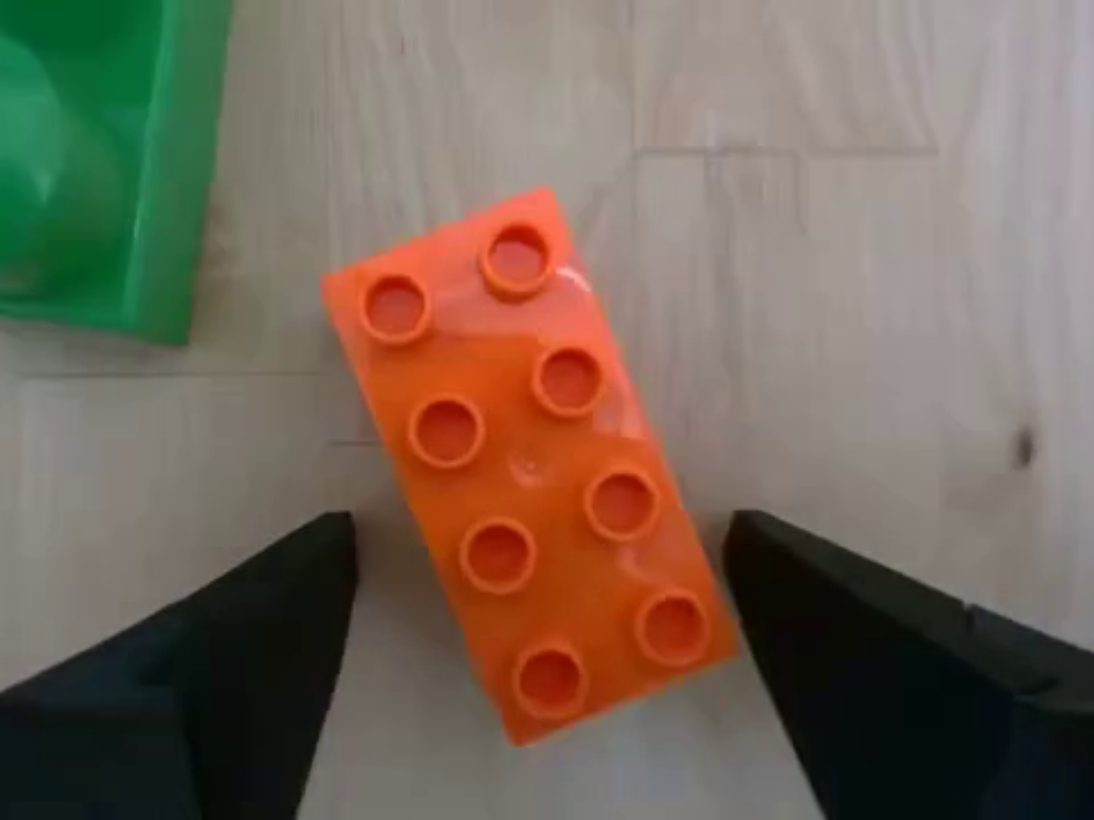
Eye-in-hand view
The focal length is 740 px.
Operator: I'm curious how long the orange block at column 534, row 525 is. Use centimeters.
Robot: 5.8 cm end to end.
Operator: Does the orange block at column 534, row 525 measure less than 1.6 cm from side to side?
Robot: nope
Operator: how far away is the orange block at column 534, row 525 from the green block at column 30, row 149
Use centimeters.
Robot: 6.7 cm
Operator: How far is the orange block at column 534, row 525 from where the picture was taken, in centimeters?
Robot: It's about 8.4 cm away.
